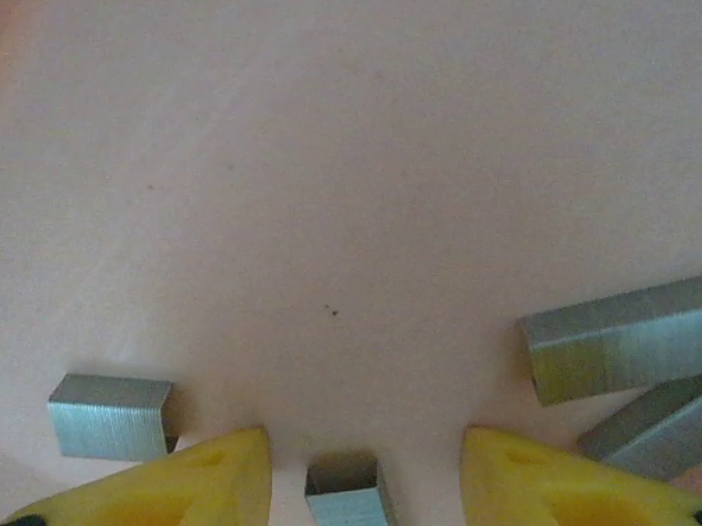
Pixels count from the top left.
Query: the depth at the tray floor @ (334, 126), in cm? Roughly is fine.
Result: 6
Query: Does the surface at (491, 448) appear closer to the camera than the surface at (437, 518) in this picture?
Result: Yes
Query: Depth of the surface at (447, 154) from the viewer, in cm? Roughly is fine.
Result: 6
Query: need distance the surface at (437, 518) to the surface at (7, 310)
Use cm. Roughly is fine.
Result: 8
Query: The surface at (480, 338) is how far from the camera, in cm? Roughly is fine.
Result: 8
